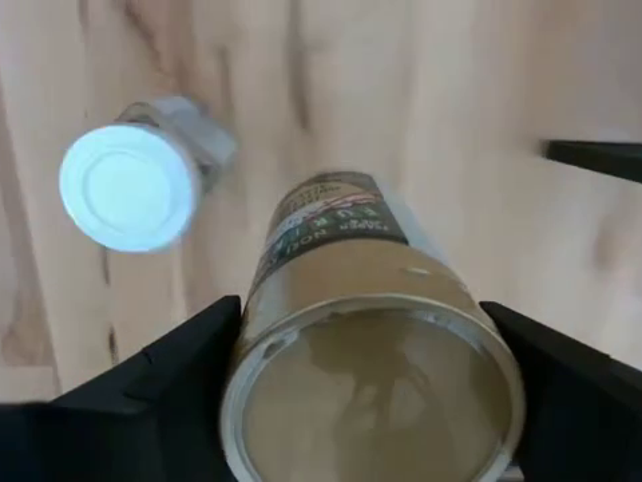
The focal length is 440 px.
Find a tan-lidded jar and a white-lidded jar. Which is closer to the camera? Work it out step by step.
Tan-lidded jar: at (367, 388), depth ≈ 8.0 cm
White-lidded jar: at (130, 188), depth ≈ 14.6 cm
Depths: 8.0 < 14.6
Answer: tan-lidded jar
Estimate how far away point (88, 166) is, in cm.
14.2
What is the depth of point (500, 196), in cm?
27.6
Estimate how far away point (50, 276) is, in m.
0.269
